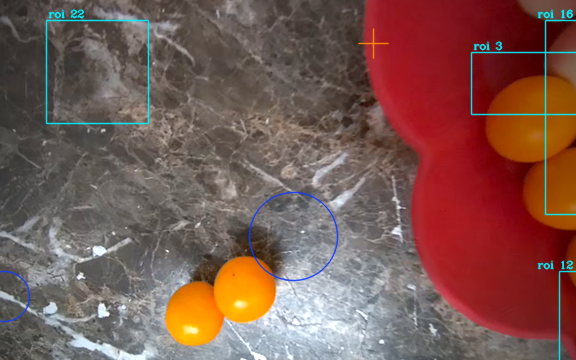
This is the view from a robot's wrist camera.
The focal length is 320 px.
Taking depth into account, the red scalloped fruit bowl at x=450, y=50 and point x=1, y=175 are 26 cm apart.
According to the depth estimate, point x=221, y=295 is 16 cm from the camera.
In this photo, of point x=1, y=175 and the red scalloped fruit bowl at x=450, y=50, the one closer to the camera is the red scalloped fruit bowl at x=450, y=50.
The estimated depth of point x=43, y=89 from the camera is 19 cm.
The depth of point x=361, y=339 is 18 cm.
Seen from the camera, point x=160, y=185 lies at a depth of 19 cm.
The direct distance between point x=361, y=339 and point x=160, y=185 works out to 15 cm.
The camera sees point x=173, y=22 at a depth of 18 cm.
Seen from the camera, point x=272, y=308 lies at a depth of 19 cm.
